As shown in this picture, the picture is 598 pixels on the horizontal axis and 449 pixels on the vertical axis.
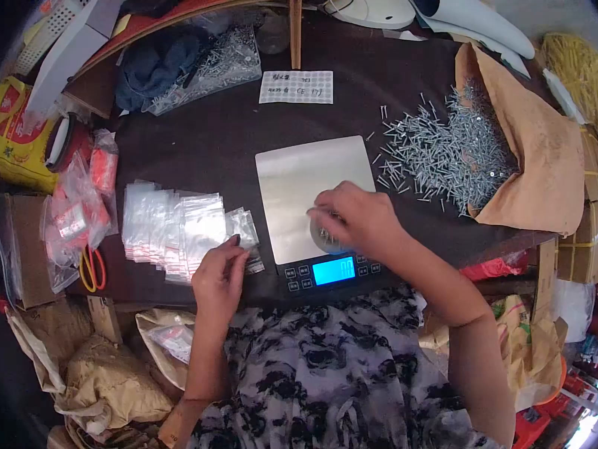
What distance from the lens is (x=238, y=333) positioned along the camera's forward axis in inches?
16.25

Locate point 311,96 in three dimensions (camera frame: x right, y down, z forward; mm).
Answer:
(18, -218, 349)

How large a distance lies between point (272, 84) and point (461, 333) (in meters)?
0.510

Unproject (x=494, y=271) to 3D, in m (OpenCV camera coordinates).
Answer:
(0.580, 0.142, 0.491)

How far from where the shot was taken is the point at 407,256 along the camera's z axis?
253 mm

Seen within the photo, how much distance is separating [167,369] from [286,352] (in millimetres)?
398

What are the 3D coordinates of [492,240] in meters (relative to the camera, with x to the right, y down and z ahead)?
(0.394, 0.034, 0.348)

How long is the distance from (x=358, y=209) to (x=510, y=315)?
0.692 m

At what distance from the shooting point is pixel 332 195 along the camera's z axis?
0.242 metres

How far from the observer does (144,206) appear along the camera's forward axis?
34.4 cm

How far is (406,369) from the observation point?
0.224m

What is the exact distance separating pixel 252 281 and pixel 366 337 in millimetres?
196

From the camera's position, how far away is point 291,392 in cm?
20.9

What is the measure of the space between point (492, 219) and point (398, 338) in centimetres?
26.8

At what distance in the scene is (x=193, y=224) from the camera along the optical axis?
346mm

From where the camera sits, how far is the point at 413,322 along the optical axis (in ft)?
1.109

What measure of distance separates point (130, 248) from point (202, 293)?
0.210 metres

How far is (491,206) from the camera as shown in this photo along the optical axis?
11.68 inches
